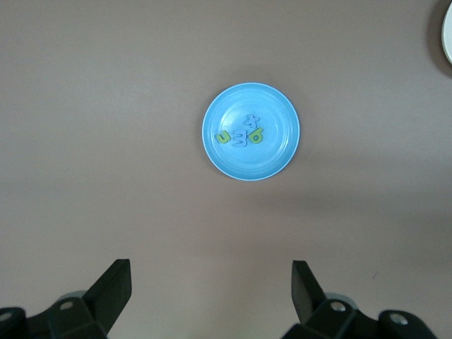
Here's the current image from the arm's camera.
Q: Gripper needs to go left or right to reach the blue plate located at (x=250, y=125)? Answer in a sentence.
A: With respect to the fingers, the blue plate located at (x=250, y=125) is located on the right.
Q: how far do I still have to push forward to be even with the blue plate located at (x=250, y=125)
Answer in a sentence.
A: Depth-wise, along the approach, the blue plate located at (x=250, y=125) lies in front of the fingers by 42.5 centimetres.
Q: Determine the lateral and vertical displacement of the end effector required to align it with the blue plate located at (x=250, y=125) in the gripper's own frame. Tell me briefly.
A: Move 5.6 centimetres right and 12.5 centimetres up.
